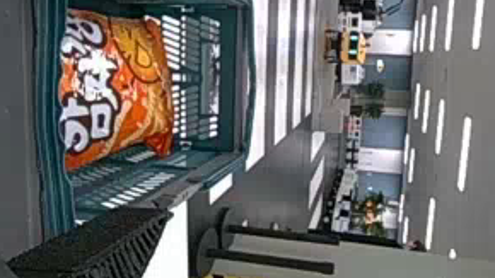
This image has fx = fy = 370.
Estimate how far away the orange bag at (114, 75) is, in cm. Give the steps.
Real span ≈ 12.5 cm
Endpoints: (112, 17), (118, 148)
Span in the image = √((118 - 112)² + (148 - 17)²) = 131 px
Distance from the camera = focal length · real span / span in the image = 370 · 12.5 / 131 = 35.3 cm
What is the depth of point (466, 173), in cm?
602.6
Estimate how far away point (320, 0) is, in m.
6.569
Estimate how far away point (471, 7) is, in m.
6.488
